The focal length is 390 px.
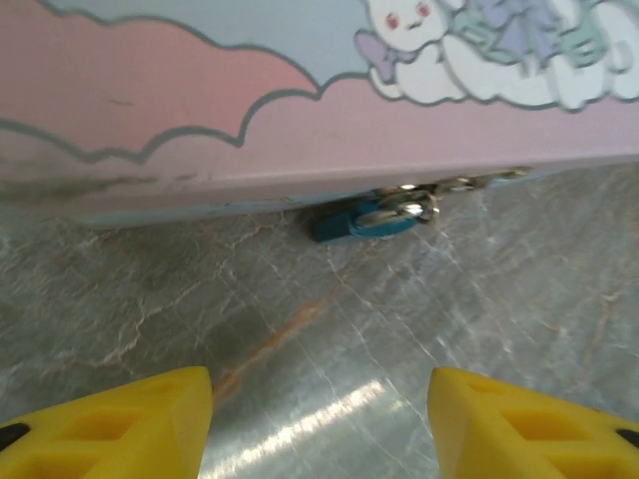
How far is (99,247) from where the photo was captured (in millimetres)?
107

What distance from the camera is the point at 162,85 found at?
0.148ft

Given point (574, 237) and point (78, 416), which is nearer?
point (78, 416)

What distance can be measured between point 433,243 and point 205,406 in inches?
4.01

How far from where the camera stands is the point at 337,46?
0.054 meters

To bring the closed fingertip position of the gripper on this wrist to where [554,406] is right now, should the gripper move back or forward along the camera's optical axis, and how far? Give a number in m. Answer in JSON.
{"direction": "back", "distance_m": 0.023}

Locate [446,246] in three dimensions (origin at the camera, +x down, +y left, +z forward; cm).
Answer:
(0.3, -5.2, 15.5)

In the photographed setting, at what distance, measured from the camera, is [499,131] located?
6.6 centimetres

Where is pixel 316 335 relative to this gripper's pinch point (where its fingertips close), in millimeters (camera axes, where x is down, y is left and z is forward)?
(-3, 1, 38)

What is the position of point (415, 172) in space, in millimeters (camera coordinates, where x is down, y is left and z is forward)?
(-10, -16, 60)

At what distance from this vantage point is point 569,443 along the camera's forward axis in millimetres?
60

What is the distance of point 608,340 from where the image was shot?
0.629 ft

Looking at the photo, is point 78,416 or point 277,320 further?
point 277,320

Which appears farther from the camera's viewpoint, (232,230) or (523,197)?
(523,197)

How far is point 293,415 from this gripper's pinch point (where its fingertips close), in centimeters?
4.0

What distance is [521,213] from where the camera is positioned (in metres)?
0.173

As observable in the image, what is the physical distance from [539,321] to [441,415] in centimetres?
11.3

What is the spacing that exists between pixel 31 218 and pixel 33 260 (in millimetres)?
11

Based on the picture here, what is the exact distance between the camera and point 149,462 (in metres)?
0.063

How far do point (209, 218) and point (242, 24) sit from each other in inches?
3.03

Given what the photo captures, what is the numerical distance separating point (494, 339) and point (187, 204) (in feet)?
0.495

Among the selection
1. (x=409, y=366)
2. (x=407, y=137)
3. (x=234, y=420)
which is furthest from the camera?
(x=409, y=366)

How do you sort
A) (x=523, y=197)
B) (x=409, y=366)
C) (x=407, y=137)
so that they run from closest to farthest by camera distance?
(x=407, y=137)
(x=409, y=366)
(x=523, y=197)

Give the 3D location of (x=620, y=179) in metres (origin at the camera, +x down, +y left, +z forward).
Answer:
(-0.032, -0.160, 0.203)

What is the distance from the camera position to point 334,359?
13.3 centimetres

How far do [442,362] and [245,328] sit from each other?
7.9cm

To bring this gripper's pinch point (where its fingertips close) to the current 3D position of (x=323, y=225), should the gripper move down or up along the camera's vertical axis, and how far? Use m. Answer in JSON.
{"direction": "up", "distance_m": 0.040}
